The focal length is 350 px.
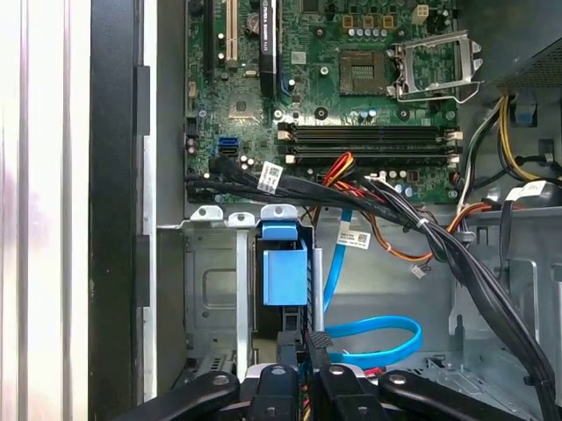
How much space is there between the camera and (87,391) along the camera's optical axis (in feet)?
0.475

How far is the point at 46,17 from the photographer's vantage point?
0.324 metres

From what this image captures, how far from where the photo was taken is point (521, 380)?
0.245 m

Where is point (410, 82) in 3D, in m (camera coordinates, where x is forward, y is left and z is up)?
(0.307, -0.117, 0.117)

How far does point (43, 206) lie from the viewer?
0.319 meters

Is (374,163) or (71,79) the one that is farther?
(71,79)

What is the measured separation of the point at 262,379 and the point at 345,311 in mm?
228

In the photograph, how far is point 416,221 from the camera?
24.5 cm

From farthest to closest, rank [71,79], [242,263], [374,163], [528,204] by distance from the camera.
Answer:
[71,79], [374,163], [528,204], [242,263]

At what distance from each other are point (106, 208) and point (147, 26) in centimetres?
8.4

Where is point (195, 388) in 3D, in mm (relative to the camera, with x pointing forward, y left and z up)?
(100, 24, -51)

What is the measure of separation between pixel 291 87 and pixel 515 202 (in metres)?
0.195

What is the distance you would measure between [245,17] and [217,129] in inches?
4.15

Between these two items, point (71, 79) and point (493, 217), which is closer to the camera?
point (493, 217)

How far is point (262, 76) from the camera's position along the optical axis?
0.252m

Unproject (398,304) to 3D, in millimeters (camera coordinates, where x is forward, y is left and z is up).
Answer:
(324, -111, -85)

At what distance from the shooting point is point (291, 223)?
0.167m

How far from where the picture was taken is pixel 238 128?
30.8 cm

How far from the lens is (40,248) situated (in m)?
0.317

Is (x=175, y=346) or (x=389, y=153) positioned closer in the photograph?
(x=175, y=346)

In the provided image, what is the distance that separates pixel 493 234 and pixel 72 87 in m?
0.389

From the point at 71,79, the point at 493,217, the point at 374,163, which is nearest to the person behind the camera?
the point at 493,217

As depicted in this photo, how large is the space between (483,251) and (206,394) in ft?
0.819
